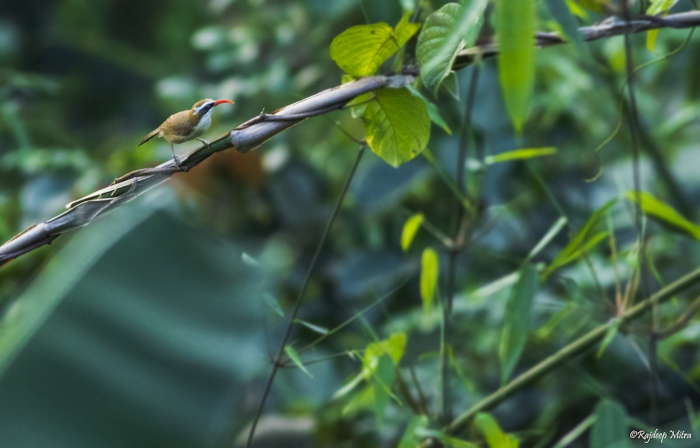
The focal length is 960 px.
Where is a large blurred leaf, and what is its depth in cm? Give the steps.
Location: (518, 320)
Edge pixels: (503, 382), (531, 264)
Size in pixels = √((531 − 503)² + (382 − 264)²) = 121 px
Physical size ≈ 23.6 cm
Depth = focal length × physical size / size in pixels = 960 × 23.6 / 121 = 187.2 cm
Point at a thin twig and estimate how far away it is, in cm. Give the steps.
Location: (457, 247)
Edge pixels: (443, 421), (476, 65)
Size in pixels = √((476 − 443)² + (421 − 65)²) = 358 px
Physical size ≈ 73.0 cm
Depth = focal length × physical size / size in pixels = 960 × 73.0 / 358 = 195.8 cm
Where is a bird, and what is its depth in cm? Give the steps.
Location: (186, 125)
Edge pixels: (136, 146), (230, 100)
Size in pixels = √((230 − 136)² + (146 − 100)²) = 105 px
Physical size ≈ 18.0 cm
Depth = focal length × physical size / size in pixels = 960 × 18.0 / 105 = 164.6 cm
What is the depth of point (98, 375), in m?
1.39
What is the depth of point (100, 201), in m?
1.48
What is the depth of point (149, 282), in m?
1.46
